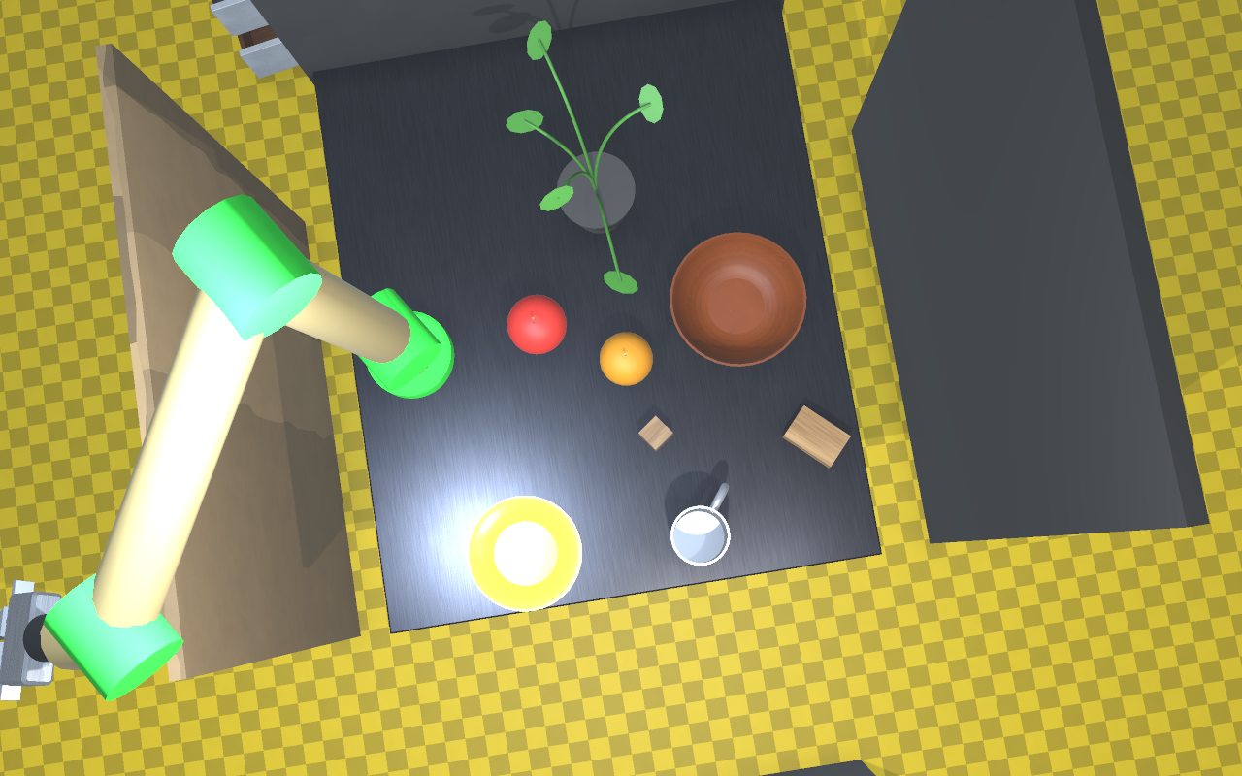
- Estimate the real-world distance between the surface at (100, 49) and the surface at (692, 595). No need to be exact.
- ~1.3 m
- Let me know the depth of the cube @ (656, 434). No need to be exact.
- ~1.7 m
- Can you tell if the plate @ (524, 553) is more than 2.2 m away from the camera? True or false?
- false
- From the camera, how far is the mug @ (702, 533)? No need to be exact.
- ~1.7 m
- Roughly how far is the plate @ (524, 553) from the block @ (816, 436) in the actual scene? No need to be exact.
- ~0.4 m
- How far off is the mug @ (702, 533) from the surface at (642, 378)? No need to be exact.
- ~0.2 m
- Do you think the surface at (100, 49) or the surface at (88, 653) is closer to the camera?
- the surface at (88, 653)
